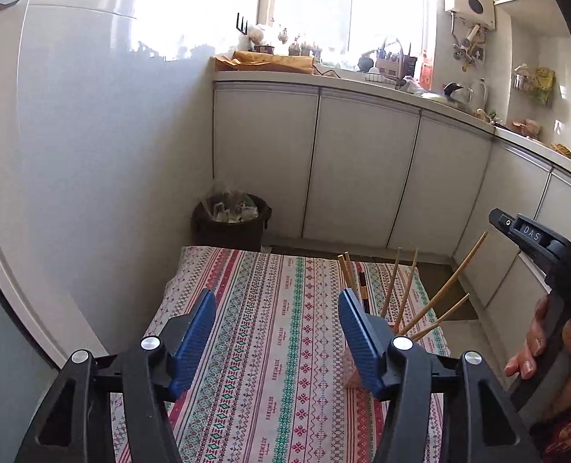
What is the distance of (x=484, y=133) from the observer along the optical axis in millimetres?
782

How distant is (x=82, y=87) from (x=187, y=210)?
0.572m

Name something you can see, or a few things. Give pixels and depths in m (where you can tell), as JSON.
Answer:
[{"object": "striped tablecloth", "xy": [279, 333], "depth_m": 0.442}, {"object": "holder", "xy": [351, 368]}, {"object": "dark waste bin", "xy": [232, 222]}]

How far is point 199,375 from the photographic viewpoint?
34.6cm

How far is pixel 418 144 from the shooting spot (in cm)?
86.5

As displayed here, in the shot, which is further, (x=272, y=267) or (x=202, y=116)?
(x=202, y=116)

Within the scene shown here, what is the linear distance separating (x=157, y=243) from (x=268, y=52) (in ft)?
3.986

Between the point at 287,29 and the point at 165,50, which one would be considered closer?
the point at 165,50

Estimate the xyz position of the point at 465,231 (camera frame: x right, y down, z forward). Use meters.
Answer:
(0.884, -0.001, 1.026)

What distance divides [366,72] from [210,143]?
961 mm

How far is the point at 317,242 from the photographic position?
1142 mm

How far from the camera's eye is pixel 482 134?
788mm

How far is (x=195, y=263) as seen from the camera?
1.864ft

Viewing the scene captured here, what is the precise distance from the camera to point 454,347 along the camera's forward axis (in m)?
0.741

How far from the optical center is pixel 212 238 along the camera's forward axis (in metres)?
0.846

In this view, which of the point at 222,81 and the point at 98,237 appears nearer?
the point at 98,237

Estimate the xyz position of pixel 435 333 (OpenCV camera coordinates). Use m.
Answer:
(0.325, 0.219, 0.449)

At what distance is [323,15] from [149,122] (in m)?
1.354
